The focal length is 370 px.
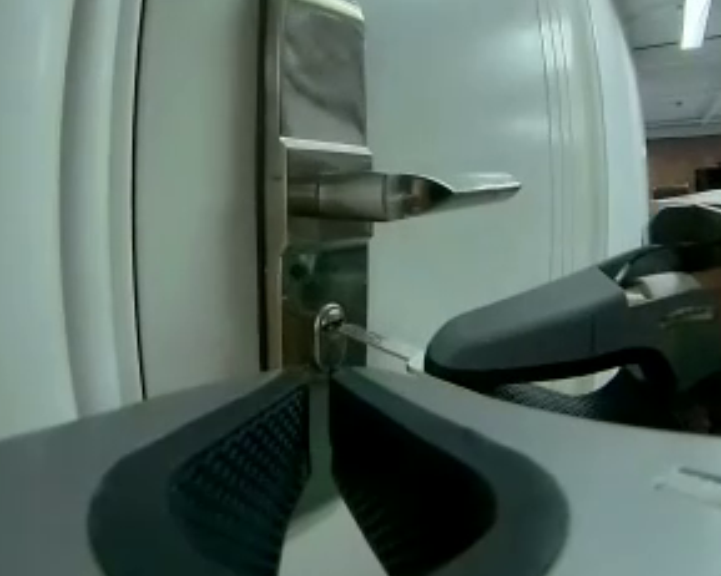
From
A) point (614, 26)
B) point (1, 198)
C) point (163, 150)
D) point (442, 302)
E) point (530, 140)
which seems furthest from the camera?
point (614, 26)

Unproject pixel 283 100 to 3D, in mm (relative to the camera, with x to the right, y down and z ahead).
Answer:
(-32, -79, 144)

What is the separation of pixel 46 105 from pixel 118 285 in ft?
0.211

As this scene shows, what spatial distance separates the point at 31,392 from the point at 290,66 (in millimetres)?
159

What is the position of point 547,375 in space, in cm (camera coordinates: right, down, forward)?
(6.3, 3.2, 12.8)

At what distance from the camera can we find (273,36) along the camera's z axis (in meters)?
0.135

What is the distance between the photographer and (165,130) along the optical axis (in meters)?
0.118

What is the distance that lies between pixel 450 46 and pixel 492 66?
0.270ft

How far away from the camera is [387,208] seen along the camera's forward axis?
16.4 cm

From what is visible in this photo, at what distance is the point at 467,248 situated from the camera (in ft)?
0.992

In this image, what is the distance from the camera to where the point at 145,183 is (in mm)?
117

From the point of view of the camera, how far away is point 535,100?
15.95 inches

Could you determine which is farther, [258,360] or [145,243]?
[258,360]

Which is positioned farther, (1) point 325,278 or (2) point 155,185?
(1) point 325,278

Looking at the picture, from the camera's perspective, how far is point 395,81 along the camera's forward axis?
20.7 centimetres

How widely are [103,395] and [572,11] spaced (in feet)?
2.916

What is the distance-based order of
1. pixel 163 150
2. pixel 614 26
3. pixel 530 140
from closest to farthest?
pixel 163 150 < pixel 530 140 < pixel 614 26

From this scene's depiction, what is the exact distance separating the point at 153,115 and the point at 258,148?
47 millimetres

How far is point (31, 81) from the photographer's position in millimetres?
75

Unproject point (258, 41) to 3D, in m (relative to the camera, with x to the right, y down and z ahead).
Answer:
(-0.043, -0.105, 0.135)

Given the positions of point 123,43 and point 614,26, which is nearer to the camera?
point 123,43

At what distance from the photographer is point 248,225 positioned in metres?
0.152

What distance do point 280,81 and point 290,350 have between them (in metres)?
0.121
